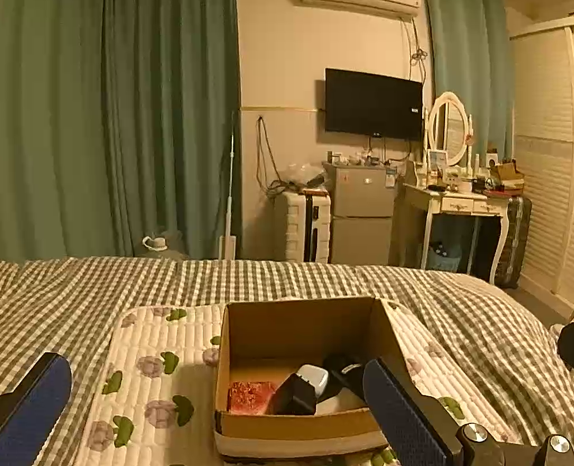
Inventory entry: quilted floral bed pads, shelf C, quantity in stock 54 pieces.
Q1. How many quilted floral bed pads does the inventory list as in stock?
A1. The inventory lists 54 pieces in stock.

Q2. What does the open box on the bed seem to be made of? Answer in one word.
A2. Cardboard

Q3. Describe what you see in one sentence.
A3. An open box holding a few items sits on a bed with a checked cover, in a bedroom with green curtains, a small fridge and a dressing table with an oval mirror.

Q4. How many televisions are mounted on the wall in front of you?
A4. There is one television on the wall.

Q5. Between the open cardboard box at 301,428 and the point at 315,377, what's the distance? Tell me briefly.
A5. The distance is about 0.14 meters.

